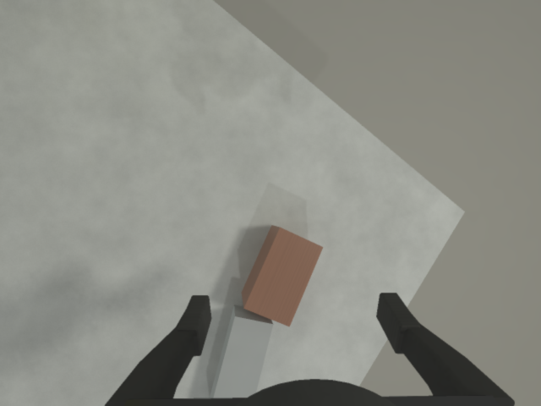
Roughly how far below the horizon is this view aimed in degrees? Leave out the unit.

80

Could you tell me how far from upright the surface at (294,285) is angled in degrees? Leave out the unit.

90

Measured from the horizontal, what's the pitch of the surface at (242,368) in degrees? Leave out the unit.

0

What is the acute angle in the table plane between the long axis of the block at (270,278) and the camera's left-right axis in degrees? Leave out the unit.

65

